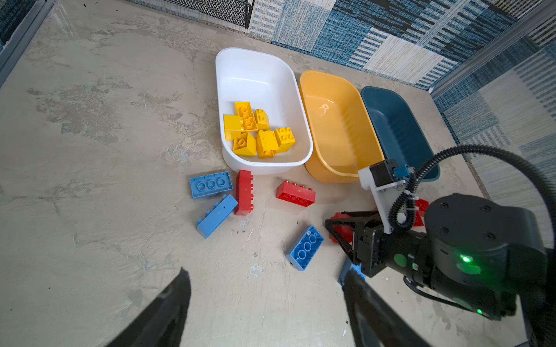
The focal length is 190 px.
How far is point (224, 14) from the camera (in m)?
0.492
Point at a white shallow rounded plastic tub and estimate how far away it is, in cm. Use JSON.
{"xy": [255, 78], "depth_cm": 44.2}
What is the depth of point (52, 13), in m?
0.357
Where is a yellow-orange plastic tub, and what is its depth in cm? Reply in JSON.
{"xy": [348, 149], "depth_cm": 45.7}
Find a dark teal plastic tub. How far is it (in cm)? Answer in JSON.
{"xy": [402, 140], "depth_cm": 53.3}
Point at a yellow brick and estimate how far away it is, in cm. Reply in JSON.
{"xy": [284, 136], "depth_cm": 36.4}
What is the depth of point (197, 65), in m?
0.415
